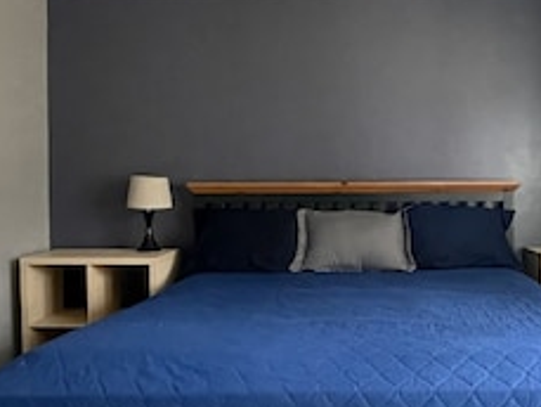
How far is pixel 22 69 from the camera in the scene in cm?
374

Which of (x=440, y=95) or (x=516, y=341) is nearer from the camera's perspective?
(x=516, y=341)

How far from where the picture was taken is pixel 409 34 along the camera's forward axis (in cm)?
364

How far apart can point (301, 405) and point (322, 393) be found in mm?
57

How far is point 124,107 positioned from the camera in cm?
393

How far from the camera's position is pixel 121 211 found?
3.94 m

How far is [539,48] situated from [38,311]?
10.3 feet

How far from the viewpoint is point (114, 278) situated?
148 inches

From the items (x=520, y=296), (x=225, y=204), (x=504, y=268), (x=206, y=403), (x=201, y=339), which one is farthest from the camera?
(x=225, y=204)

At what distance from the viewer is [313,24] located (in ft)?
12.3

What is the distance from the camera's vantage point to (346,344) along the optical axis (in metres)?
1.86

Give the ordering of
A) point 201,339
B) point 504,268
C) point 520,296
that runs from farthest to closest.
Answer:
point 504,268, point 520,296, point 201,339

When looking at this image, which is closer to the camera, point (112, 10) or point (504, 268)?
point (504, 268)

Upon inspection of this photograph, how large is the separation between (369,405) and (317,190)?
221 cm

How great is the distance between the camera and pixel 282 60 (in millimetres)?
3771

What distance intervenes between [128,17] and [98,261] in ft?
4.71

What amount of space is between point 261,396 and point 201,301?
109 centimetres

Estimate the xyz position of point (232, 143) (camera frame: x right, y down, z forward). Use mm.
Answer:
(-195, -352, 3841)

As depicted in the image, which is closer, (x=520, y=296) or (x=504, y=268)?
(x=520, y=296)

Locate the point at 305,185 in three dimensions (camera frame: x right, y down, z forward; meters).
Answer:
(0.22, -0.10, 3.64)

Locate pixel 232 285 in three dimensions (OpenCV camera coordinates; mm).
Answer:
(-153, 377, 3019)

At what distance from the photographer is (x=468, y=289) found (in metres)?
2.67

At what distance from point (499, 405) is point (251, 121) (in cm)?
261
